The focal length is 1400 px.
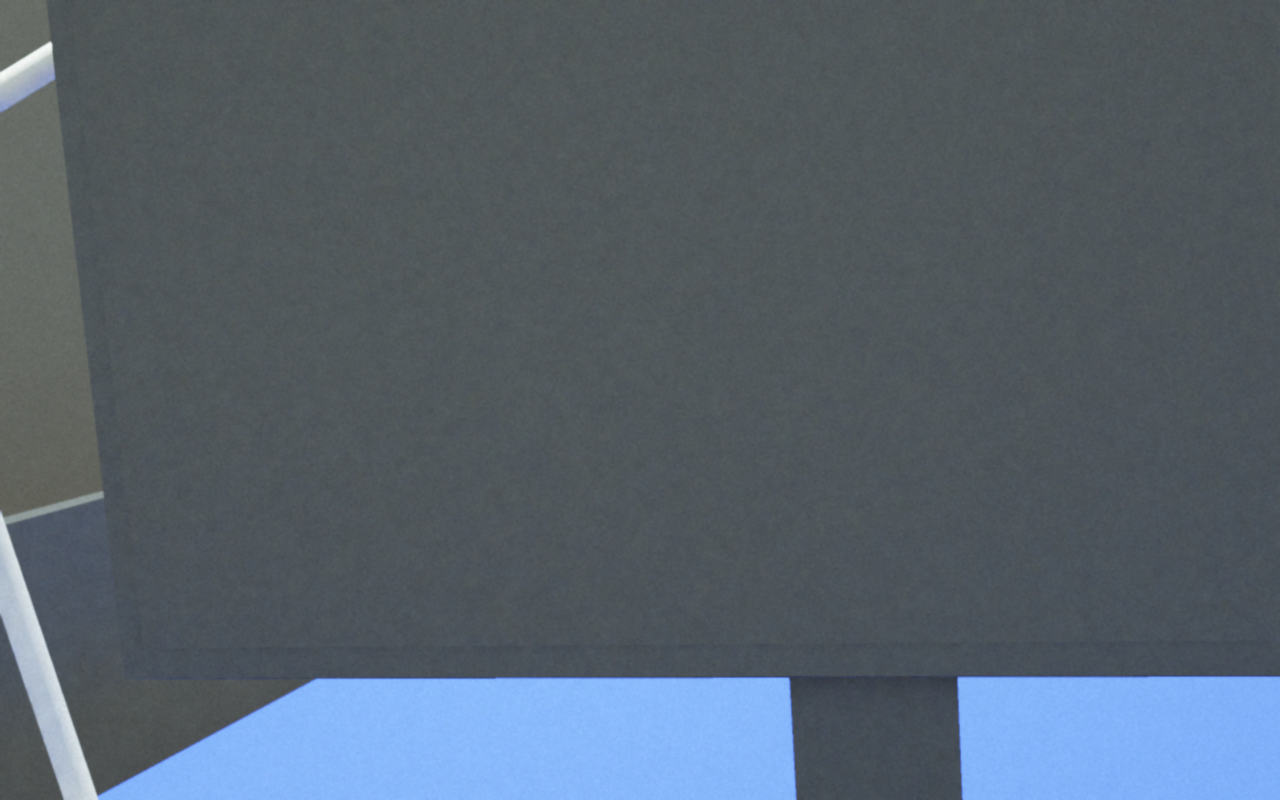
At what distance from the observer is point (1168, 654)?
432mm

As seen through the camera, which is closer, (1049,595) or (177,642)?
(1049,595)

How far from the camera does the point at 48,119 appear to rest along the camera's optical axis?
2.951 meters

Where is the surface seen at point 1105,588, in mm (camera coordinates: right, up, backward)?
(144, -58, -432)

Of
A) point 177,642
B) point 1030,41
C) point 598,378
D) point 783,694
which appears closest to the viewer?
point 1030,41

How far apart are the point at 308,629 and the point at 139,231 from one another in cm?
14.9

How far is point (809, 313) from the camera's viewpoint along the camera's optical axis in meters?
0.438

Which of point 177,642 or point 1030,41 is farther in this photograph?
point 177,642

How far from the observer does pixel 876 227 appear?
0.431 m

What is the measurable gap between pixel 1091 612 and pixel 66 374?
2.905 metres

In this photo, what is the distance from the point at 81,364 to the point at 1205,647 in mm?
2945

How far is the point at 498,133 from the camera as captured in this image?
1.476ft

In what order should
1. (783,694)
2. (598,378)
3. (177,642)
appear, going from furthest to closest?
(783,694), (177,642), (598,378)

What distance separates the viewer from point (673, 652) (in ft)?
1.517

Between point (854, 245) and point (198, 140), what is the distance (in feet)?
0.728

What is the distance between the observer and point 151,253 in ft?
1.571

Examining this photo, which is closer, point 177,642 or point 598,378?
point 598,378

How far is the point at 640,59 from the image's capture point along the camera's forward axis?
438 mm

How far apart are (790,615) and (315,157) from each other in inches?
8.55

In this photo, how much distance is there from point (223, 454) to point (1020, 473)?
267 millimetres

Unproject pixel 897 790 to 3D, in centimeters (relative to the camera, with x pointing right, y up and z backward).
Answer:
(8.6, -13.0, -46.4)

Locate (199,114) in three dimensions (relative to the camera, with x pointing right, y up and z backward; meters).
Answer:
(-0.148, 0.096, -0.469)

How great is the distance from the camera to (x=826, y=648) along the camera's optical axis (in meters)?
0.452
